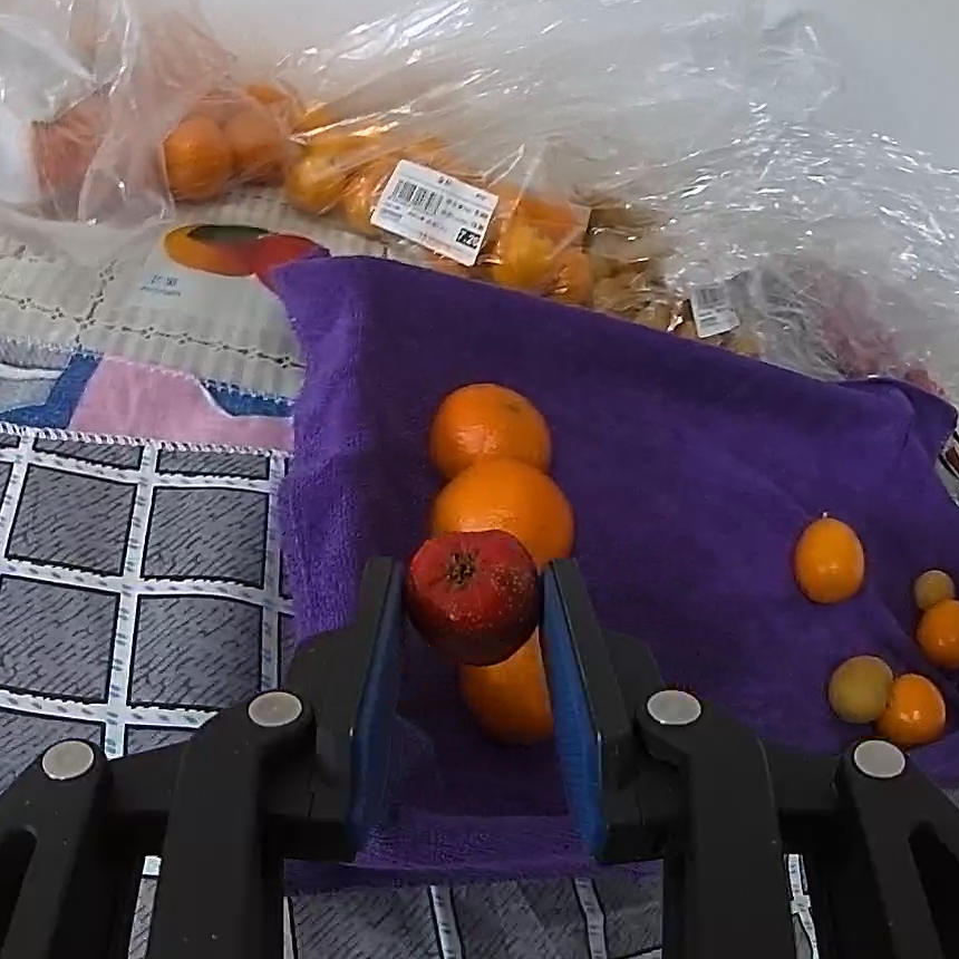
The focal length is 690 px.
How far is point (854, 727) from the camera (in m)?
0.22
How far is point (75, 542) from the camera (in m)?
0.17
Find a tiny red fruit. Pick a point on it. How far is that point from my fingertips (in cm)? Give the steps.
Where the fingertips would meet: at (470, 584), depth ≈ 13.1 cm
Tiny red fruit: at (472, 583), depth ≈ 11.2 cm
Forward = object depth - fingertip depth = 11.2 - 13.1 = -1.9 cm
Right of the fingertips ≈ 0.0 cm
Down from the fingertips ≈ -0.5 cm
Straight-line distance = sqrt(forward^2 + right^2 + down^2) = sqrt((-1.9)^2 + 0.0^2 + (-0.5)^2) = 2.0 cm
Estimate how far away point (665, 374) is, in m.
0.31
